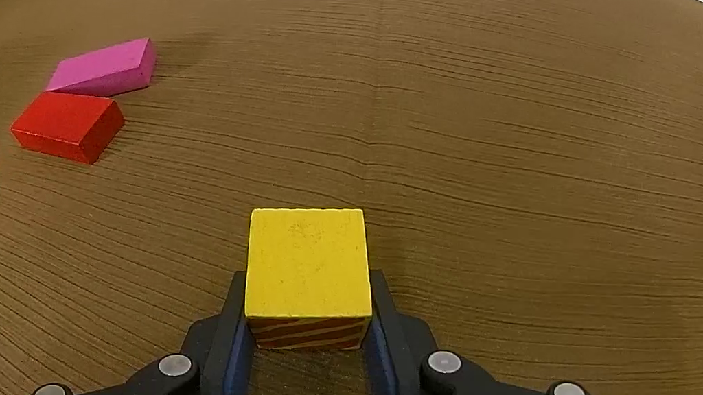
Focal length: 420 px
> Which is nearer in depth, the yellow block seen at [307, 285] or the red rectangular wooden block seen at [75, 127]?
the yellow block
